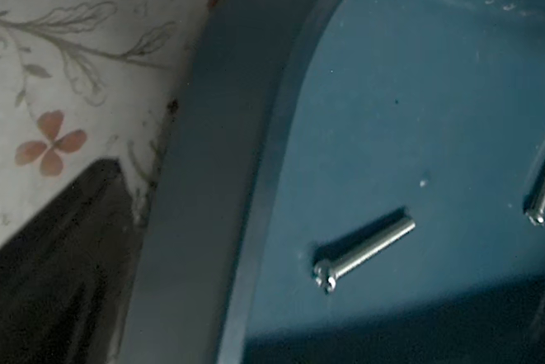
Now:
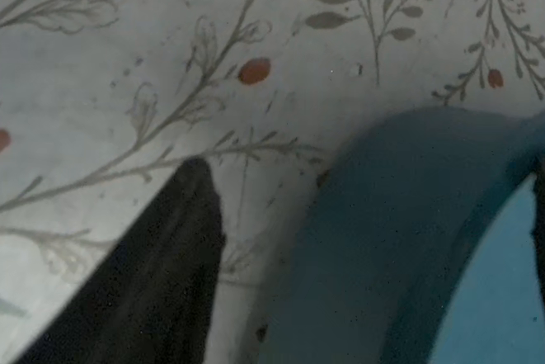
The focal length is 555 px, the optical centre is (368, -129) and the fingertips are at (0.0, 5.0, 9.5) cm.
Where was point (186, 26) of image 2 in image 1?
out of view
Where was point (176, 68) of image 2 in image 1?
out of view
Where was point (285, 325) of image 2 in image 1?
[192, 99]
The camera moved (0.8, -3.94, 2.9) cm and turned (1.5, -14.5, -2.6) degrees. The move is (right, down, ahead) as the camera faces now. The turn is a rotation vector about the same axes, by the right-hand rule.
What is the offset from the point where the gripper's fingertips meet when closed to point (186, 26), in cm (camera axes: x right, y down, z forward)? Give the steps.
Same point in image 1: out of view, so can't triangulate
Depth ≈ 12.7 cm
Right of the camera ≈ -4.2 cm
Down from the camera ≈ 3.3 cm
From the fingertips = (right, down, depth) - fingertips = (-4.2, 3.3, 12.7) - (0.0, 5.0, 9.5) = (-4.2, -1.7, 3.2) cm
Between the fingers? no
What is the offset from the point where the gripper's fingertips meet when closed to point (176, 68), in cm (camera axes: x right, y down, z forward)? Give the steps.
Same point in image 1: out of view, so can't triangulate
Depth ≈ 12.5 cm
Right of the camera ≈ -4.3 cm
Down from the camera ≈ 4.2 cm
From the fingertips = (right, down, depth) - fingertips = (-4.3, 4.2, 12.5) - (0.0, 5.0, 9.5) = (-4.3, -0.8, 3.0) cm
Between the fingers? no
